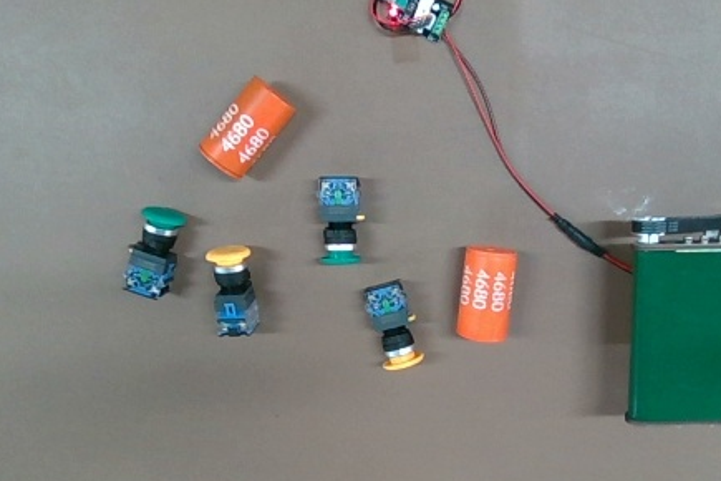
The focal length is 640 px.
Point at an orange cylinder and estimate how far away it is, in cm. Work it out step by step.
Position in the image: (259, 113)
Edges: (216, 166), (276, 93)
Apparent span = sqrt((276 - 216)^2 + (166 - 93)^2) = 94 px
True span: about 7.9 cm
Distance = focal length * true span / apparent span = 640 * 7.9 / 94 = 53.8 cm
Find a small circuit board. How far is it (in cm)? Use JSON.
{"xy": [418, 12], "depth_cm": 55.4}
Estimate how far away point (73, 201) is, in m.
0.59
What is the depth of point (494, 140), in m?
0.58
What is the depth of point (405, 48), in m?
0.57
